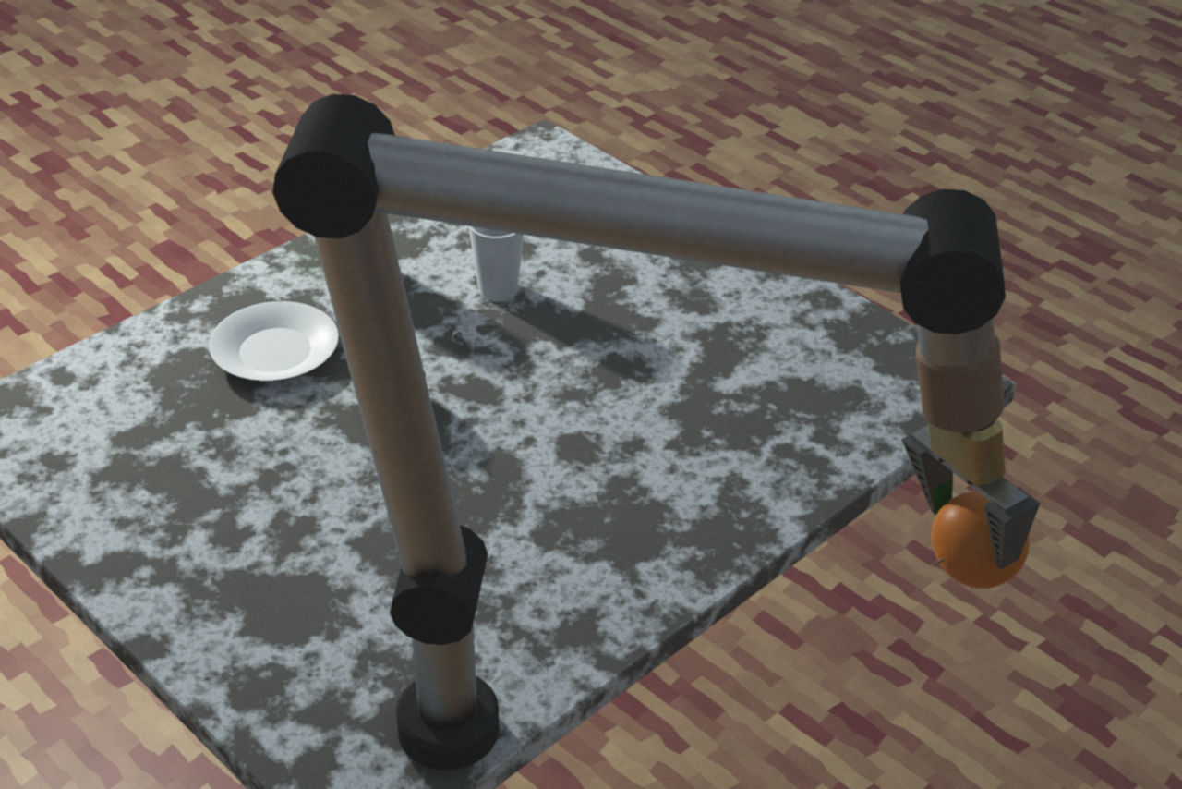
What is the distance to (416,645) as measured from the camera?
1447 mm

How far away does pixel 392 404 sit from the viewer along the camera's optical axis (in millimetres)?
1268

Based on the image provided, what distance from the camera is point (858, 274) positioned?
3.803 feet

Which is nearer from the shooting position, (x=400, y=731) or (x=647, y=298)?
(x=400, y=731)

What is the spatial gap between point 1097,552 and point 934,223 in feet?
6.561

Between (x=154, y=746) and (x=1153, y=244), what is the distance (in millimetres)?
2333

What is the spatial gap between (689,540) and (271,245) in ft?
7.062

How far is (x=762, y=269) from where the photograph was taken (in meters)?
1.169

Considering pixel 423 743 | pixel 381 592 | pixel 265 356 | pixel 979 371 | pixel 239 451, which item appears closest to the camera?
pixel 979 371

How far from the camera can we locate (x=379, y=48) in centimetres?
434.8

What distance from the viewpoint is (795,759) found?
8.710 ft

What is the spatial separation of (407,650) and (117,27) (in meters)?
3.208

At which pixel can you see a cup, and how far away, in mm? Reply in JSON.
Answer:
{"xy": [497, 262], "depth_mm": 1990}

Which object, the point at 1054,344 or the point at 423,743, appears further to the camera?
the point at 1054,344

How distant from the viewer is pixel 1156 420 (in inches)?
129.22

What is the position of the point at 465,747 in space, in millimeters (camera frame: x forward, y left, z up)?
(1492, 108, -304)

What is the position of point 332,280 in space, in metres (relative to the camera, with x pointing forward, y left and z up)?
(1.206, 0.180, 0.079)

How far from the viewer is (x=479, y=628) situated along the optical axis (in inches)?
64.47
